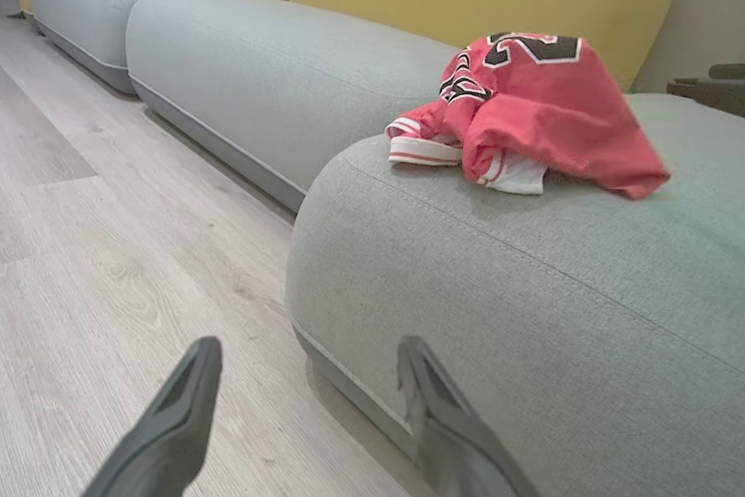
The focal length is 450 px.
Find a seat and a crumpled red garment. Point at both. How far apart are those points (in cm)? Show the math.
Seat: pixel (610, 347), depth ≈ 32.4 cm
Crumpled red garment: pixel (536, 116), depth ≈ 37.4 cm
Gap in the image plane ≈ 19.0 cm
Depth gap = 37.4 - 32.4 = 5.0 cm
Straight-line distance = sqrt(gap in the image plane^2 + depth gap^2) = sqrt(19.0^2 + 5.0^2) = 19.6 cm
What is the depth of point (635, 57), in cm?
104.2
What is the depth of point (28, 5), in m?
2.289
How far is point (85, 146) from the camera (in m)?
1.277
